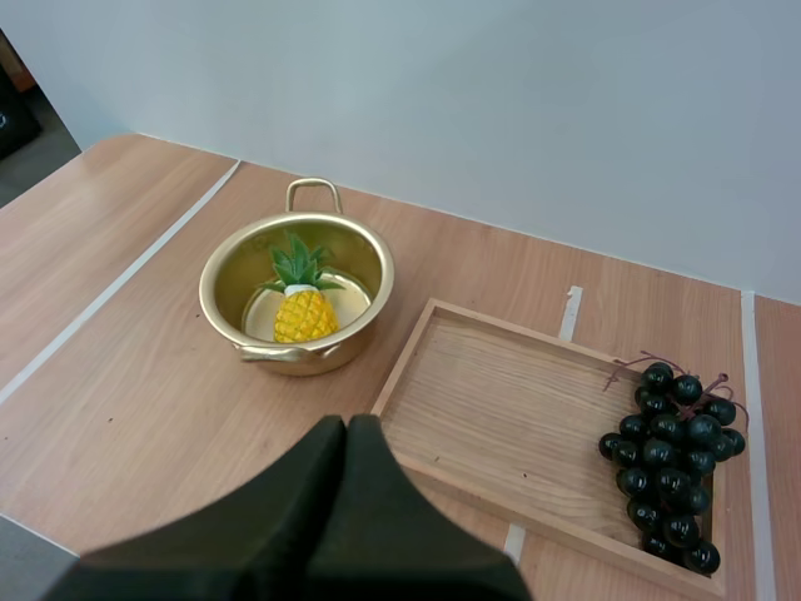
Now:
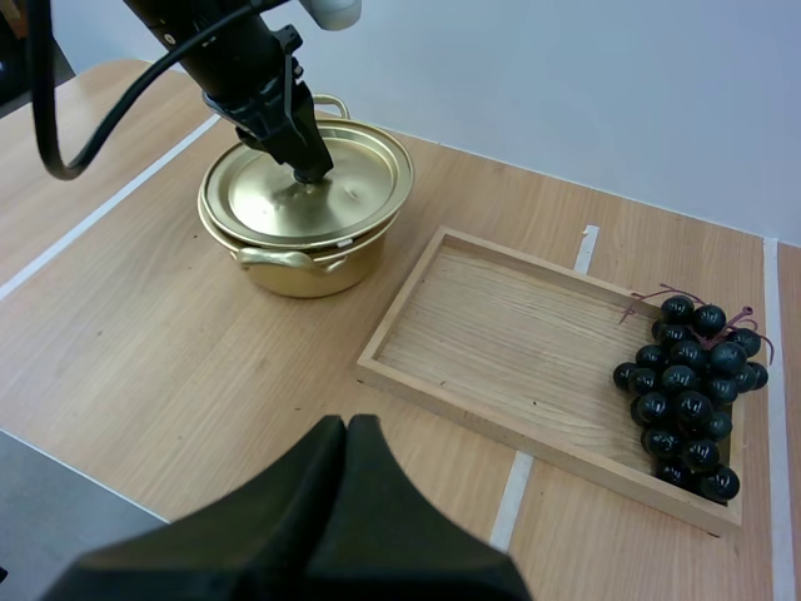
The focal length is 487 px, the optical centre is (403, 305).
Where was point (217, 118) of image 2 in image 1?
[214, 191]
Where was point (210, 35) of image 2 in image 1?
moved
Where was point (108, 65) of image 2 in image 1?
[110, 141]
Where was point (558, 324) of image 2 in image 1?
[546, 393]
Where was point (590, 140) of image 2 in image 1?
[570, 205]
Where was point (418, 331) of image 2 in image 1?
[412, 405]
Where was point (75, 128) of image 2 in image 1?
[81, 208]
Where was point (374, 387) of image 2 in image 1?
hidden
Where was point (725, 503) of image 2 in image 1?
[708, 576]
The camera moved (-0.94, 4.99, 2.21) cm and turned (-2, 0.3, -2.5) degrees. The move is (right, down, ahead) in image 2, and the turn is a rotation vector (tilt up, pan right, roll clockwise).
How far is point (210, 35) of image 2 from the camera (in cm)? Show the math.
Same point in image 1: it moved, so can't triangulate
Depth by eye ≈ 25.2 cm
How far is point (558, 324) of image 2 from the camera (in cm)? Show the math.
Same point in image 1: (546, 393)
Lens distortion: small
With the camera's turn undone = (546, 393) rotated by (2, -0.3, 2.5) degrees = (539, 381)
Shift in y = 381 - 324 = 57 px
Pixels from centre = 381 - 305 = 76 px
Depth = (focal length · move down - pixels from centre · move ahead) / shift = (487 · 4.99 - 76 · 2.21) / 57 = (2430.13 - 167.96) / 57 = 2262.17 / 57 = 39.7 cm
